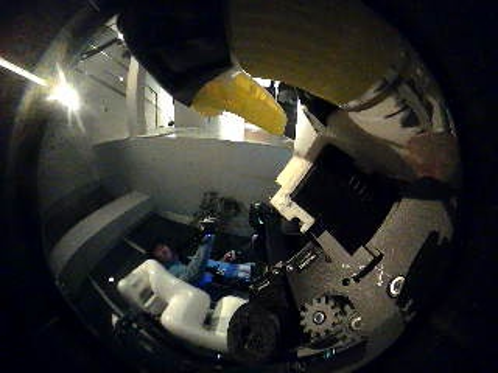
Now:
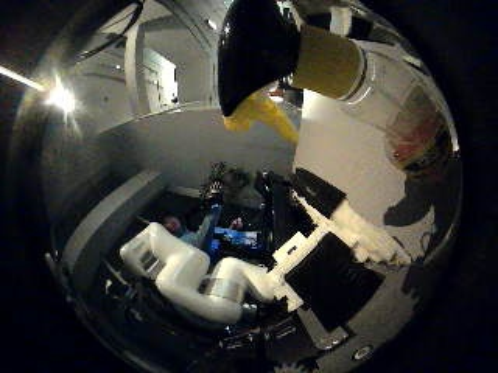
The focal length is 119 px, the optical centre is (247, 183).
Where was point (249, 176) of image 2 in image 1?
[240, 205]
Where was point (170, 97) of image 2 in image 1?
[167, 119]
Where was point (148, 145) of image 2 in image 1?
[141, 165]
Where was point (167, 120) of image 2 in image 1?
[162, 142]
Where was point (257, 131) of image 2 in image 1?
[249, 161]
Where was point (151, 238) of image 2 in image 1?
[150, 276]
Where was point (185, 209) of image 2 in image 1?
[174, 234]
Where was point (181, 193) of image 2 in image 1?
[169, 218]
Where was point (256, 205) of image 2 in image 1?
[246, 234]
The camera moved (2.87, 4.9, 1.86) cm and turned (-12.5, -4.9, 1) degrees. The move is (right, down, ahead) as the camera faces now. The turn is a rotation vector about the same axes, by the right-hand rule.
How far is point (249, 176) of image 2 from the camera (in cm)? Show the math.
Match in image 1: (240, 205)
Lens distortion: small
With the camera's turn undone = (240, 205) rotated by (12.5, 4.9, -1) degrees = (250, 179)
Shift in y = 179 - 176 = 3 px, too small to triangulate
Depth by eye ≈ 215.5 cm
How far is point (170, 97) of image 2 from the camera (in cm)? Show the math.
Match in image 1: (167, 119)
Lens distortion: too large to triangulate
Depth by eye ≈ 331.8 cm
